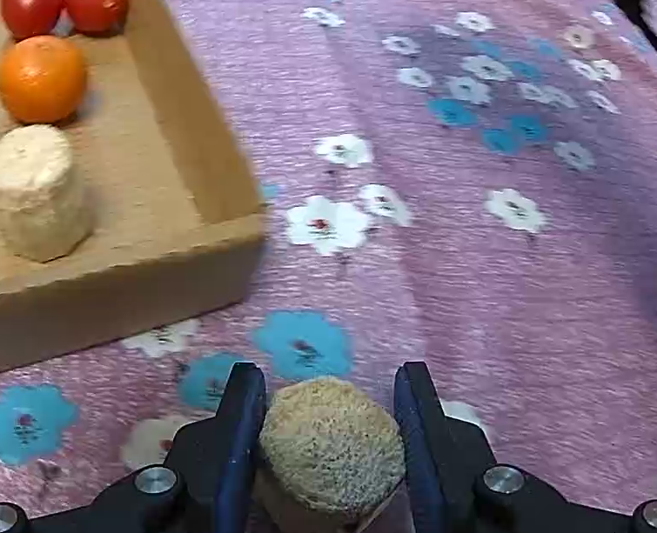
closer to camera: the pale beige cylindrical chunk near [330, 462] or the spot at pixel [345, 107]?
the pale beige cylindrical chunk near [330, 462]

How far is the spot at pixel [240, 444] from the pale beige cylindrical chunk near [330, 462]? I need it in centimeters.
1.8 centimeters

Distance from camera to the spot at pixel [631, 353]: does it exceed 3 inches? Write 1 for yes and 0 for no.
1

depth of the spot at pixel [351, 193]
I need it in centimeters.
18.7 centimeters

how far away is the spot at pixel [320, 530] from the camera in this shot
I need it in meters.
0.103 meters

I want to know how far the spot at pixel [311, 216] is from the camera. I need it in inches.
7.0 inches

